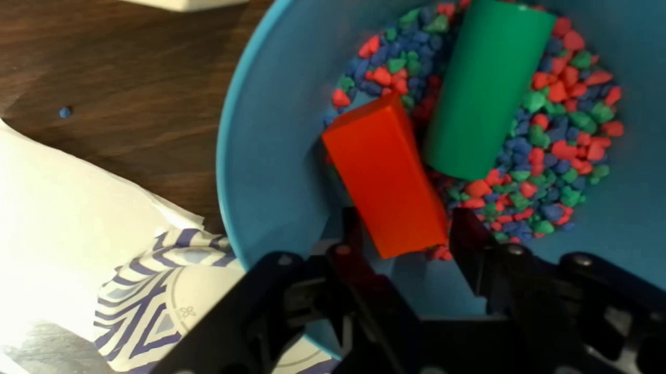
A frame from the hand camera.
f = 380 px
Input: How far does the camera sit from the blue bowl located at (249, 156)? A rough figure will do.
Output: 13 centimeters
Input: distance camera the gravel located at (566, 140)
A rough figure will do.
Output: 16 centimeters
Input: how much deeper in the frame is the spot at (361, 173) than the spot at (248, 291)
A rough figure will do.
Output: 4 centimeters
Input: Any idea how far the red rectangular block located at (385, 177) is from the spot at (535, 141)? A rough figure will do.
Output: 7 centimeters
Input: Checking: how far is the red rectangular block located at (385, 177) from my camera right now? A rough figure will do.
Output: 14 centimeters
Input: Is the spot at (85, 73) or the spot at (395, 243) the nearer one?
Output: The spot at (395, 243)
